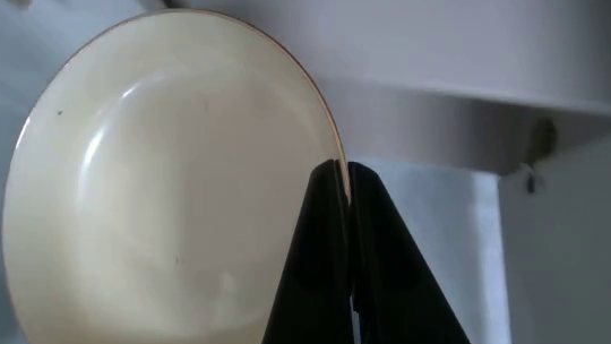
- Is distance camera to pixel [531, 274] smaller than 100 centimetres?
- yes
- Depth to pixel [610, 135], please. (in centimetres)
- Pixel [610, 135] sits about 34.5 centimetres away.
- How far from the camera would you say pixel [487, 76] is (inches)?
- Pixel [487, 76] sits about 12.8 inches away.
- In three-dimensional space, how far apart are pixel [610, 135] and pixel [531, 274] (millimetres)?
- About 225 millimetres.
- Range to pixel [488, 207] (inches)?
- Estimated at 26.9 inches.
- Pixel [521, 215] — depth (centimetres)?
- Looks like 52.0 centimetres.
